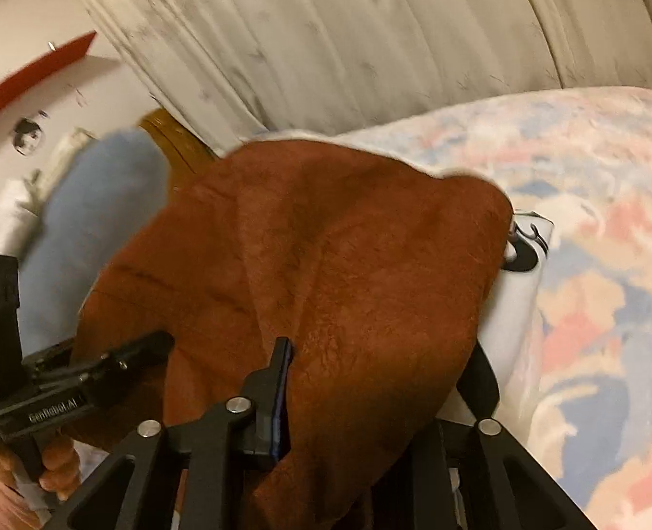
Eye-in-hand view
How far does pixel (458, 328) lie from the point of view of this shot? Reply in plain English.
Pixel (458, 328) sits about 7.9 centimetres away.

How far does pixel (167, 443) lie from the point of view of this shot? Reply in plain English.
Pixel (167, 443) sits about 6.3 centimetres away.

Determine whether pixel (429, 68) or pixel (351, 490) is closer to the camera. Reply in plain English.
Closer: pixel (351, 490)

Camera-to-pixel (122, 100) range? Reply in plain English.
116.9 centimetres, roughly.

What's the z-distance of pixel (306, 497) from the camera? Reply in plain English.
That's 6.1 centimetres.

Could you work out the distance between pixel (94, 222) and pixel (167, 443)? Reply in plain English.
That's roughly 66.9 centimetres.

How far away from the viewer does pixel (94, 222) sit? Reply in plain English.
Depth: 51.4 centimetres.

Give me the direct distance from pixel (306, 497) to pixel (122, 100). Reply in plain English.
They're about 184.6 centimetres apart.

